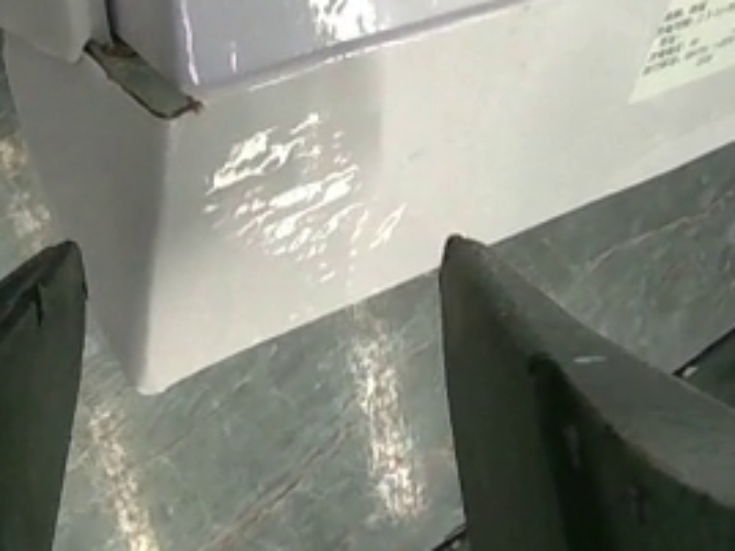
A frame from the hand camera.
how far away is the surface at (681,324) from the camera in this shot
Reply in plain English.
Approximately 16.3 inches.
Pick the farther one: the surface at (308,75) or the surface at (634,327). Reply in plain English.
My answer is the surface at (634,327).
Who's closer to the camera, the surface at (634,541) or the surface at (453,4)? Reply in plain English.
Looks like the surface at (634,541).
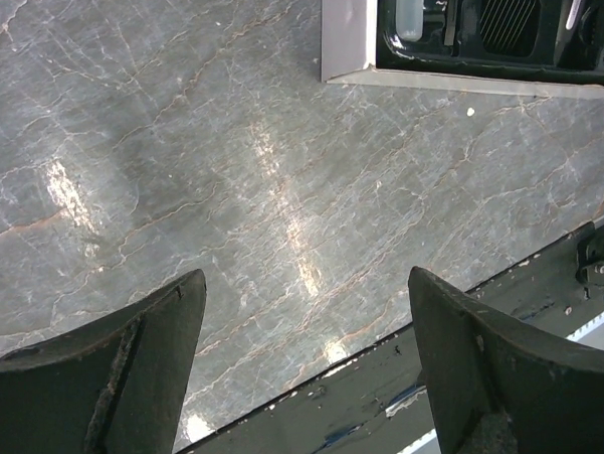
how far away is the surface at (280,119) from the camera in this shot
Reply in plain English.
Approximately 10.0 inches.
Pick the farther one: the surface at (478,415) or the surface at (293,3). Reply in plain English.
My answer is the surface at (293,3).
Who's closer to the camera, the surface at (443,12) or the surface at (500,106)? Reply in plain English.
Looks like the surface at (443,12).
